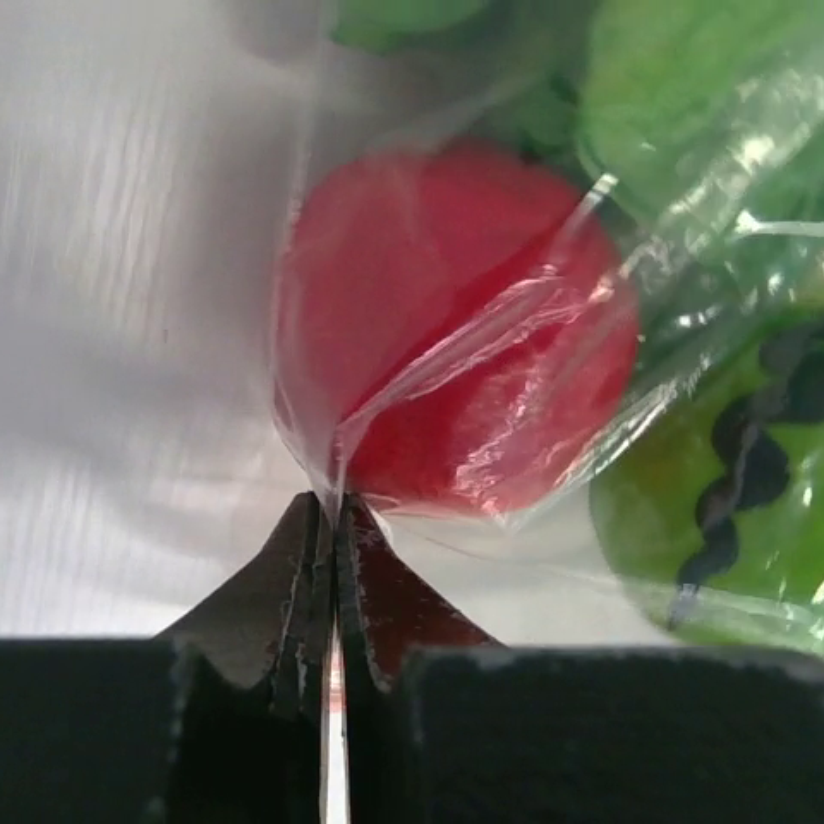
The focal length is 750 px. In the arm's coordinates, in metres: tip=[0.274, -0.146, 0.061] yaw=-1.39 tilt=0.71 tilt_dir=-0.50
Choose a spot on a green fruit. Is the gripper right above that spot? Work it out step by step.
Green fruit: pixel (811, 507)
Spot straight below the gripper: (223, 453)
Gap right in the picture ≈ 0.112 m
Gap up in the picture ≈ -0.004 m
Picture right, in the arm's axes = (cos(yaw), sin(yaw)) = (cos(-1.39), sin(-1.39)) = (0.180, -0.984)
Picture up, in the arm's axes = (-sin(yaw), cos(yaw)) = (0.984, 0.180)
Move = gap right × picture right + gap up × picture up = 0.112 × (0.180, -0.984) + (-0.004) × (0.984, 0.180) = (0.016, -0.111) m
New position = tip + move = (0.274, -0.146) + (0.016, -0.111) = (0.290, -0.257) m
Length of the move = √(0.016² + (-0.111)²) = 0.112 m
Lined up (within 0.02 m)? 0.112 ≥ 0.02, so no
